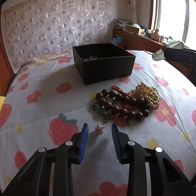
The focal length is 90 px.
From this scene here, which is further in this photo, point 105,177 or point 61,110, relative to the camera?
point 61,110

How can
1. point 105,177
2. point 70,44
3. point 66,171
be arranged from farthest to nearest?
point 70,44, point 105,177, point 66,171

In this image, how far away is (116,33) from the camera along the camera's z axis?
173.1cm

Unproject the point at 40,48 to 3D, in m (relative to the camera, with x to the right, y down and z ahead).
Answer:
(-1.200, -1.047, 1.440)

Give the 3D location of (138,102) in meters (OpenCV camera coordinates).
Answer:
(0.072, 0.007, 0.154)

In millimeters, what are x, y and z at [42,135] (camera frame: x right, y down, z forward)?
(-89, 59, 121)

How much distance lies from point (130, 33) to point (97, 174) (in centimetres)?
198.6

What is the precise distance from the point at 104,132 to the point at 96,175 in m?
0.063

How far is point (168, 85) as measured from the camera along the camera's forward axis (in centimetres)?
21.4

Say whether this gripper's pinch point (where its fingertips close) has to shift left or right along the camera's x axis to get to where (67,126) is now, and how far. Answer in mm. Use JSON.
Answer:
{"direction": "left", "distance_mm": 51}

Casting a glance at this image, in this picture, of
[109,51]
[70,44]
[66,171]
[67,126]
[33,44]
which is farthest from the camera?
[70,44]

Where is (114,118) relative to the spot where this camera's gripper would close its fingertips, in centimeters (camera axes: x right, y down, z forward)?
(2.3, -0.8, 1.6)

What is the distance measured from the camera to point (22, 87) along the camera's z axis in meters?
0.208

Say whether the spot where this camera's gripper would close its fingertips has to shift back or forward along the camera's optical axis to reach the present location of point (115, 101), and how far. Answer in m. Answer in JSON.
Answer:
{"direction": "forward", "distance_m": 0.039}

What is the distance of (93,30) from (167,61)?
1.592m

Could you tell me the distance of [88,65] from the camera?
16.7 centimetres

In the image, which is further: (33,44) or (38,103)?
(33,44)

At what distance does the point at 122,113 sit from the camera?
0.460ft

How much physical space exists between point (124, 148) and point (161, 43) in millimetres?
1692

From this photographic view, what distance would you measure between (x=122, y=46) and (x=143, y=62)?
172.8 centimetres

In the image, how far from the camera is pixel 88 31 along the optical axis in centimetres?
163.6

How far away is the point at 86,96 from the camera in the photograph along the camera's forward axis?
0.178 m

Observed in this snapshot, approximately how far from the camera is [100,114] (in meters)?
0.149

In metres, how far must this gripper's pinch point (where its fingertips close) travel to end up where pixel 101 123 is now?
0.011

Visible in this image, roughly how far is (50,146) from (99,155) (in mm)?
74

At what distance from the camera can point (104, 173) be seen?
8.8 centimetres

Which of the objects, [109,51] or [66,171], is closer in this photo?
[66,171]
